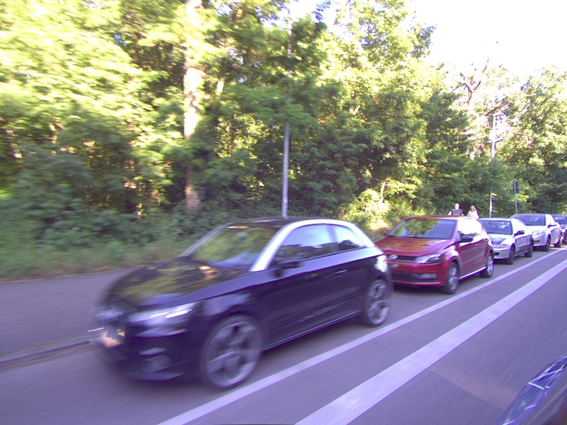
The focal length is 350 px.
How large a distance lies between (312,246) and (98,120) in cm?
713

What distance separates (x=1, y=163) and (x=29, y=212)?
3871mm

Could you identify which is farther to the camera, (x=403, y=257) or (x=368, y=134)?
(x=368, y=134)

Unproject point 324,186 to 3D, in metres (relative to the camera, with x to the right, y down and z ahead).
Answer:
(1.97, -1.26, 17.49)

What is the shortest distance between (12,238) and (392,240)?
8.32 m

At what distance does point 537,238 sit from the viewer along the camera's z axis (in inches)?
573

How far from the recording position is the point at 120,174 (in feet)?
30.5

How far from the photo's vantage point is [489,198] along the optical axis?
1257 inches

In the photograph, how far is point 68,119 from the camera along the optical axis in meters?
8.89

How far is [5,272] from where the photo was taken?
6.04m

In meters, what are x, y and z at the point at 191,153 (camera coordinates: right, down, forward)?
(-2.78, -1.72, 10.35)

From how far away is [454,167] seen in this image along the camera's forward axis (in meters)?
25.9

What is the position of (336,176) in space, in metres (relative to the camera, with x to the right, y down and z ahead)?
(2.64, -1.76, 17.85)

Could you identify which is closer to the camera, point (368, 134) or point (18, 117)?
point (18, 117)

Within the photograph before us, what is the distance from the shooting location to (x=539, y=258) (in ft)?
38.7

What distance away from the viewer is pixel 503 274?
8771 mm

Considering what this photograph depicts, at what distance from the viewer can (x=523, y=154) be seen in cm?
4769

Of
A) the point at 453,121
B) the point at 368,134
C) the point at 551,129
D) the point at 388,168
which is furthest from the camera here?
the point at 551,129

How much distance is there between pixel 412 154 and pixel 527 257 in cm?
689

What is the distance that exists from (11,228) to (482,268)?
397 inches

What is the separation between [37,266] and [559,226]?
18859 millimetres

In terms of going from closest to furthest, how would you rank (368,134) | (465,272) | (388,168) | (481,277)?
(465,272), (481,277), (368,134), (388,168)
